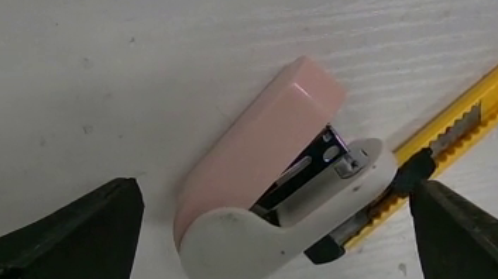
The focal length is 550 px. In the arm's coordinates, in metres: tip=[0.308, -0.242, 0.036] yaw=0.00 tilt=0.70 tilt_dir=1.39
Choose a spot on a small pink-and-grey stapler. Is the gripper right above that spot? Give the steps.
Small pink-and-grey stapler: pixel (280, 182)
Spot straight below the gripper: (275, 189)
Offset right in the picture ≈ 0.001 m
Offset up in the picture ≈ 0.001 m
Picture right, in the arm's axes = (cos(yaw), sin(yaw)) = (cos(0.00), sin(0.00)) = (1.000, 0.000)
Picture up, in the arm's axes = (-sin(yaw), cos(yaw)) = (0.000, 1.000)
Move = offset right × picture right + offset up × picture up = 0.001 × (1.000, 0.000) + 0.001 × (0.000, 1.000) = (0.001, 0.001) m
New position = tip + move = (0.308, -0.242) + (0.001, 0.001) = (0.309, -0.241) m
Length of the move = √(0.001² + 0.001²) = 0.001 m
Lined up (within 0.02 m)? 0.001 < 0.02, so yes
